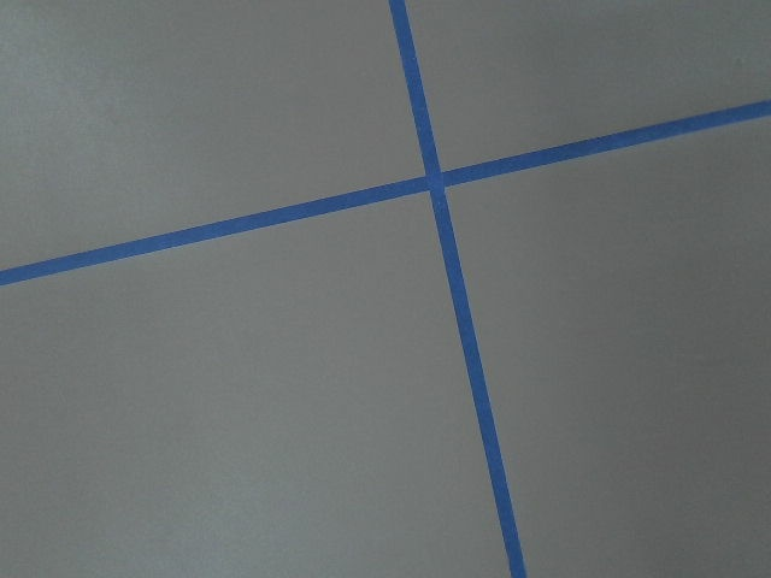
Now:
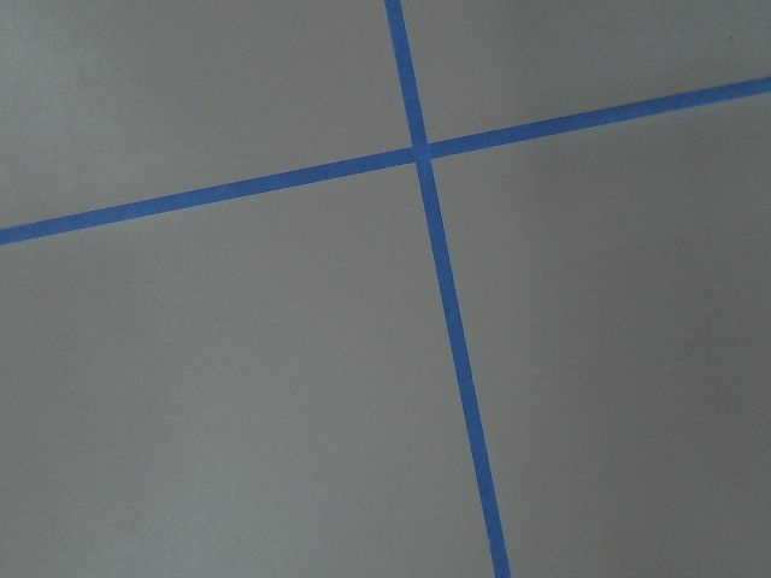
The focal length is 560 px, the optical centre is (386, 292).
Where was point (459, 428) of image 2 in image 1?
[476, 446]
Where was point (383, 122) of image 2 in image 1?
[398, 152]
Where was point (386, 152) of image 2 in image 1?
[401, 181]
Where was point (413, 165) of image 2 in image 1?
[427, 193]
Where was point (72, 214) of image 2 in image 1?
[105, 247]
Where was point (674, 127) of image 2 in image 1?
[683, 150]
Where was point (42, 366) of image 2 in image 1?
[79, 391]
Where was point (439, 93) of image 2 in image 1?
[451, 123]
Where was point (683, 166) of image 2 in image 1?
[693, 188]
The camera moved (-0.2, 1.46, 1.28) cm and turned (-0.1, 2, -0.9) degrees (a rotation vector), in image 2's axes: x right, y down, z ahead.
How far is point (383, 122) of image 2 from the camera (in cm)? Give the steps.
In image 1: (398, 152)
Lens distortion: small
Without the rotation = (398, 152) rotated by (0.1, -2, 0.9) degrees = (381, 151)
Disparity in y = 151 - 122 = 29 px
Pixels from centre = 151 - 292 = -141 px
Depth = (focal length × move down - pixels from centre × move ahead) / disparity = (560 × 1.46 - (-141) × 1.28) / 29 = (817.6 - (-180.48)) / 29 = 998.08 / 29 = 34.4 cm
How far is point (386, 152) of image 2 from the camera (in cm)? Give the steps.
In image 1: (401, 181)
Lens distortion: small
Without the rotation = (401, 181) rotated by (0.1, -2, 0.9) degrees = (383, 180)
Disparity in y = 180 - 152 = 28 px
Pixels from centre = 180 - 292 = -112 px
Depth = (focal length × move down - pixels from centre × move ahead) / disparity = (560 × 1.46 - (-112) × 1.28) / 28 = (817.6 - (-143.36)) / 28 = 960.96 / 28 = 34.3 cm
